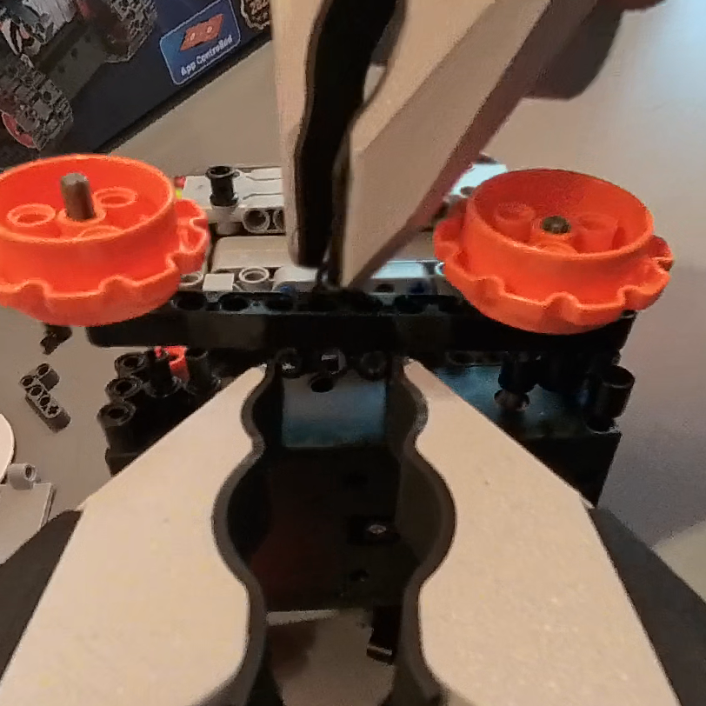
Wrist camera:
Quick one: depth of the toy-brick model at <317, 321>? Tell me briefly.

0.135 meters, roughly.

Tell which is farther away: the spot at pixel <567, 649> or the spot at pixel <698, 217>. Tell me briefly.

It would be the spot at pixel <698, 217>.

In this picture, how far from the camera is the spot at pixel <295, 289>? Tell me briefly.

I'd estimate 0.144 meters.

What depth would a depth sensor at the camera report for the spot at pixel <311, 413>? Tell me briefly.

Its depth is about 0.142 meters.

Order the spot at pixel <514, 478> and the spot at pixel <360, 386> by distance to the camera: which is closest? Tell me briefly.

Looks like the spot at pixel <514, 478>.

Report the depth value at the spot at pixel <454, 411>. Tell me briefly.

Estimated at 0.114 meters.

